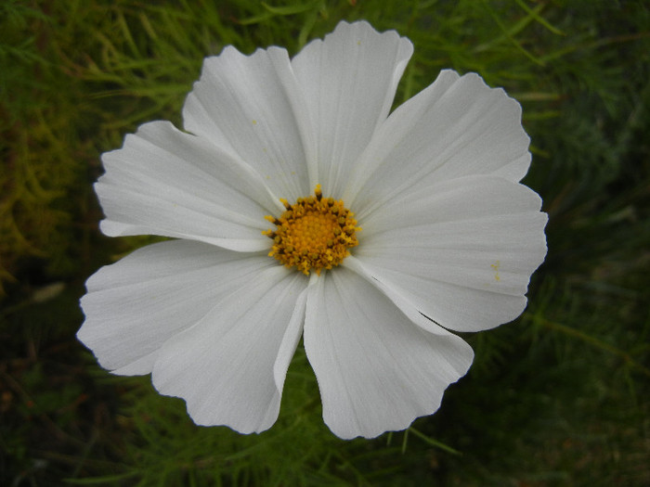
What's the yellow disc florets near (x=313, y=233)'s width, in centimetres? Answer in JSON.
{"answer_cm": 1.4}
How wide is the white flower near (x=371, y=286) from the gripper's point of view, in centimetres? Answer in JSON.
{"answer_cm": 7.1}
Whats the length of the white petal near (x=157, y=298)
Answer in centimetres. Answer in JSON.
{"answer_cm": 3.0}
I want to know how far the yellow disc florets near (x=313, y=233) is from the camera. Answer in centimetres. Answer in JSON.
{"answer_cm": 12.4}
